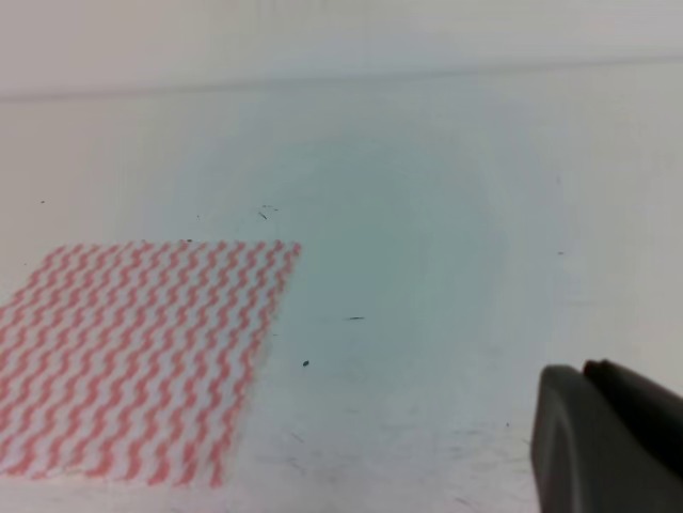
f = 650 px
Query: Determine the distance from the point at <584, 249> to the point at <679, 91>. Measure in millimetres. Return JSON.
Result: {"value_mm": 244}
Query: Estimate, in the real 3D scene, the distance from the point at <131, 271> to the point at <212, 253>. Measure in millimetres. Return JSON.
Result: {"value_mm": 51}
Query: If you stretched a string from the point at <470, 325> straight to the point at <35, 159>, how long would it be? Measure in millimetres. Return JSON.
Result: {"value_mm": 406}
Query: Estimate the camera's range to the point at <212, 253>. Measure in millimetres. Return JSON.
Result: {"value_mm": 414}
